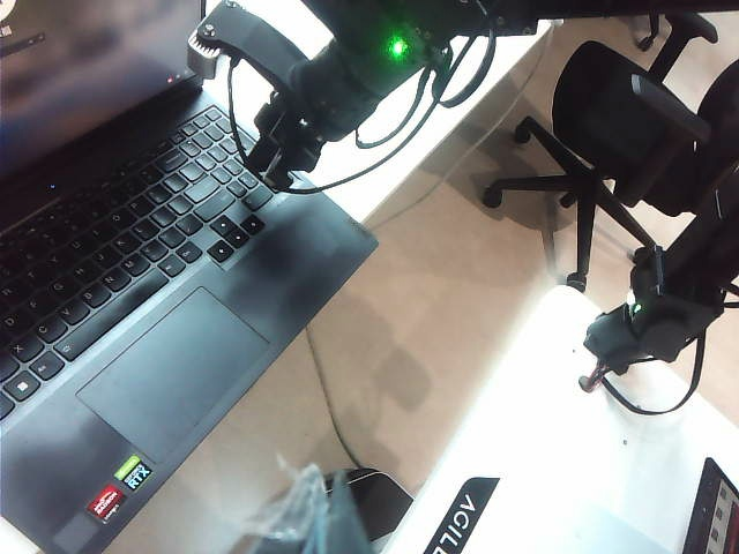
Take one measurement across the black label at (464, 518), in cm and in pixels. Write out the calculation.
Physical size ≈ 2.6 cm
Endpoints: (450, 510), (476, 524)
Size in the image = √((476 − 450)² + (524 − 510)²) = 30 px
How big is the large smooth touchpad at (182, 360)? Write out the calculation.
Physical size ≈ 11.8 cm
Endpoints: (118, 429), (229, 311)
Size in the image = √((229 − 118)² + (429 − 311)²) = 162 px
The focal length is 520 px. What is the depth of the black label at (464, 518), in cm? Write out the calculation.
Distance from the camera = focal length × physical size ÷ size in the image = 520 × 2.6 ÷ 30 = 45.1 cm
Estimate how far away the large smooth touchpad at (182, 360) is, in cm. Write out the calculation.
Distance from the camera = focal length × physical size ÷ size in the image = 520 × 11.8 ÷ 162 = 37.9 cm
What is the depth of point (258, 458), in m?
1.117
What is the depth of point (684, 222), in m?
2.047
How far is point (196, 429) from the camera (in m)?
0.383
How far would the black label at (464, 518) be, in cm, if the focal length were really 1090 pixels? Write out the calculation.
Distance from the camera = focal length × physical size ÷ size in the image = 1090 × 2.6 ÷ 30 = 94.5 cm
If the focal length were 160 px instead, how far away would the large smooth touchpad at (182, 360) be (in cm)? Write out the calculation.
Distance from the camera = focal length × physical size ÷ size in the image = 160 × 11.8 ÷ 162 = 11.7 cm
